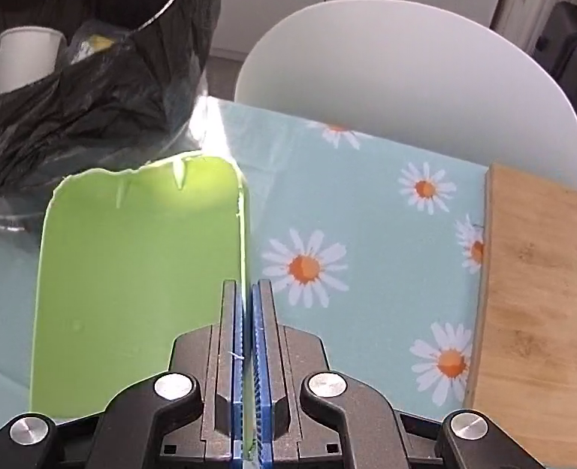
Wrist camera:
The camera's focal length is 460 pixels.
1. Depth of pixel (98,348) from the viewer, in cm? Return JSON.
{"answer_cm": 13.2}
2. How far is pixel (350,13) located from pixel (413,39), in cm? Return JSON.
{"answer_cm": 7.2}
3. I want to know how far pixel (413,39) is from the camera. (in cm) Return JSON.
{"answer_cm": 44.0}
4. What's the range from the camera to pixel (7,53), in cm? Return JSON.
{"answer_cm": 31.1}
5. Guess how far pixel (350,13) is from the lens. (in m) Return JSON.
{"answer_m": 0.439}
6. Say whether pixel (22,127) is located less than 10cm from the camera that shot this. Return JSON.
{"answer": false}
